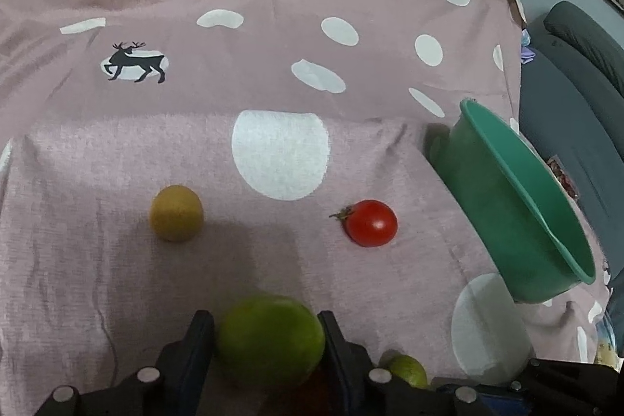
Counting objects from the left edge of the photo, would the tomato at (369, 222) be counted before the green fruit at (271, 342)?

no

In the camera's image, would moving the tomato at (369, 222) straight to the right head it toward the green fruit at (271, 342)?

no

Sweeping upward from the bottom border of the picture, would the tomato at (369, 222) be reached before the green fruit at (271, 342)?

no

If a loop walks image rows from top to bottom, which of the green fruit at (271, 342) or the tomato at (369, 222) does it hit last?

the green fruit

